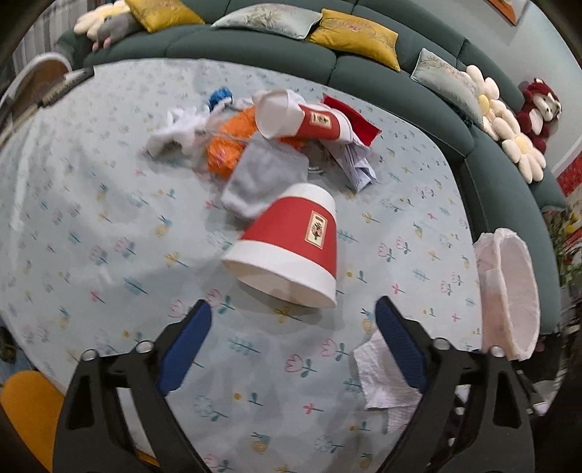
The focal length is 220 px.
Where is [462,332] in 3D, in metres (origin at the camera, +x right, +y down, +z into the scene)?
(0.202, 0.113, 0.190)

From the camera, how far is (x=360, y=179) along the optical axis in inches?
9.67

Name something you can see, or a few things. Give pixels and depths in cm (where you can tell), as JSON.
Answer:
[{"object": "white fluffy stuff", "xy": [178, 127], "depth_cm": 19.0}, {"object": "red-and-white paper cup", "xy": [287, 243], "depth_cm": 14.7}, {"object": "red sheet", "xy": [353, 120]}]

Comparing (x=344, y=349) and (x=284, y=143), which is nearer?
(x=344, y=349)

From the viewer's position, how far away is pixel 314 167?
0.795 ft

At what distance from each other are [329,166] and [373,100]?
0.650 metres

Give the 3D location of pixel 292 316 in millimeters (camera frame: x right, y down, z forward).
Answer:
(1, 62, 166)

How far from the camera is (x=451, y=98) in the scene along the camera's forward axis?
0.697m

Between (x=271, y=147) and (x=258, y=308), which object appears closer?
(x=258, y=308)

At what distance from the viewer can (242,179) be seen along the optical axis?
0.628 ft

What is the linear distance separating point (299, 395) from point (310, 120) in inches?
9.04

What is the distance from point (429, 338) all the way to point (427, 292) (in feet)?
0.528

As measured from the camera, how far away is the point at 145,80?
28.7 centimetres

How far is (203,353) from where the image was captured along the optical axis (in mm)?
137

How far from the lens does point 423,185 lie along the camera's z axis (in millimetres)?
290

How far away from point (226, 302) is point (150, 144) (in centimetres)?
18.4

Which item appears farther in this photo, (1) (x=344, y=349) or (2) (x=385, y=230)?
(2) (x=385, y=230)

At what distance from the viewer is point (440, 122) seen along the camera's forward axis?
677 mm
